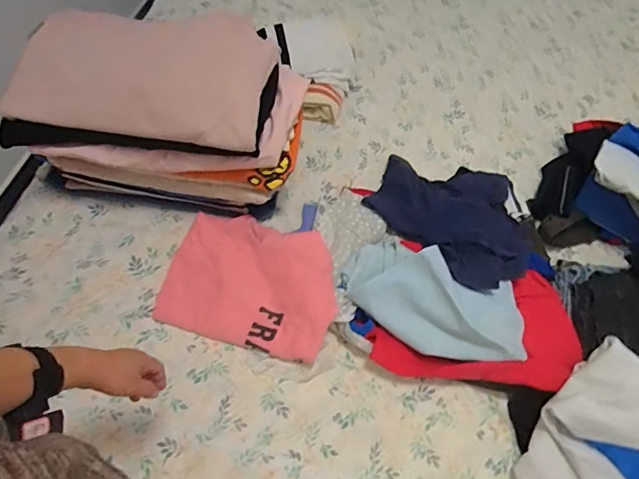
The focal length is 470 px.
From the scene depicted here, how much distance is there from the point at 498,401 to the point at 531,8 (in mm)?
1253

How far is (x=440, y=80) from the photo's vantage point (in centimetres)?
132.6

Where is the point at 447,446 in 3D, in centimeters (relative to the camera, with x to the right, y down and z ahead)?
(23.7, 38.5, 87.4)

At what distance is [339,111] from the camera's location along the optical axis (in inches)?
48.71

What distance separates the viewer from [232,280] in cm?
97.0

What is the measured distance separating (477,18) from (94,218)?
1.26 metres

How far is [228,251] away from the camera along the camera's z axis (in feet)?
3.25

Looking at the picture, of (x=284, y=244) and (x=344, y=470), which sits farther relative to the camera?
(x=284, y=244)

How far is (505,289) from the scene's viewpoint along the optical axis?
2.955 feet

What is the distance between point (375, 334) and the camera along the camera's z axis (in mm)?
910

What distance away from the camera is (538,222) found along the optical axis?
108.4 cm

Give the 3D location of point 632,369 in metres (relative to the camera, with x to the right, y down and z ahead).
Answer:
(0.529, 0.220, 0.795)

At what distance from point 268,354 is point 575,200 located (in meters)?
0.75

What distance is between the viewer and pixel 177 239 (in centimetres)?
104.4

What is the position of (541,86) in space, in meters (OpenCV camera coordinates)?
(0.630, -0.433, 1.334)

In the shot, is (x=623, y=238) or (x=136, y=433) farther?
(x=623, y=238)

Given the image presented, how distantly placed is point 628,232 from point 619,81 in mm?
580

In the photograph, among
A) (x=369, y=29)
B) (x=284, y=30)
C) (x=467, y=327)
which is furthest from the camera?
(x=369, y=29)

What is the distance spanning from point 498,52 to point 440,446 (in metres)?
1.14

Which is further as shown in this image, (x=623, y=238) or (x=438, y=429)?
(x=623, y=238)

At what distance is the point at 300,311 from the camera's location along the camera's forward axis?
93.7 cm

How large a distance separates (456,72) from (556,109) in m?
0.29

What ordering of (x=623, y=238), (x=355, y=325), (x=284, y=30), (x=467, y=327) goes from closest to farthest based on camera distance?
(x=467, y=327), (x=355, y=325), (x=623, y=238), (x=284, y=30)
